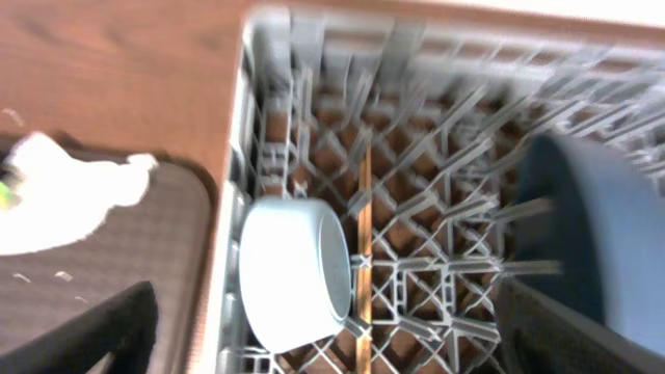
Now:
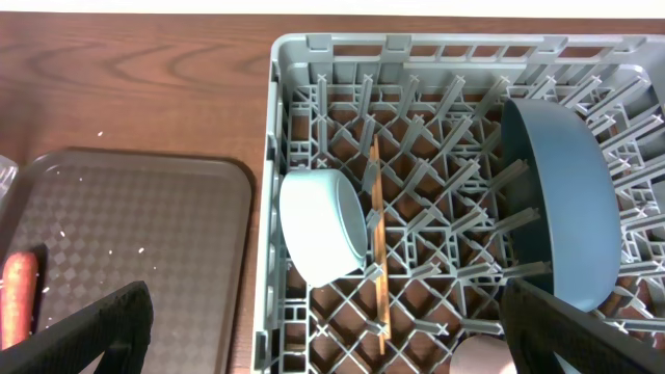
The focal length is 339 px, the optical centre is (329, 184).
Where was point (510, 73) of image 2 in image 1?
[531, 83]
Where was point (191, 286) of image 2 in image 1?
hidden
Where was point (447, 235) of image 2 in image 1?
[443, 274]
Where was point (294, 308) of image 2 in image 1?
[255, 358]
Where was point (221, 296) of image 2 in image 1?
[166, 338]
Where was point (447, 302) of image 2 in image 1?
[438, 358]
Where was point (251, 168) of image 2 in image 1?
[211, 173]
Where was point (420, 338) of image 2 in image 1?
out of view
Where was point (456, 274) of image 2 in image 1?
[450, 323]
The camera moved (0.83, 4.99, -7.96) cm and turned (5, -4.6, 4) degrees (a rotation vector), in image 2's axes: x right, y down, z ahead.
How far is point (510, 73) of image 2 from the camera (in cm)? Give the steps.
Match in image 1: (531, 83)
Lens distortion: small
Corrected for the turn = (531, 83) rotated by (-5, 4.6, -4) degrees = (557, 95)
Disparity in x = 557 − 510 = 47 px
Pixels from centre = 557 − 329 = 228 px
Depth = (focal length × move right − pixels from centre × move ahead) ÷ disparity = (339 × 0.83 − 228 × (-7.96)) ÷ 47 = (281.37 − (-1814.88)) ÷ 47 = 2096.25 ÷ 47 = 44.6 cm
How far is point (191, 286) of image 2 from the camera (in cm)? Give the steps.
Match in image 1: hidden, so can't triangulate
Estimated depth ≈ 39.0 cm
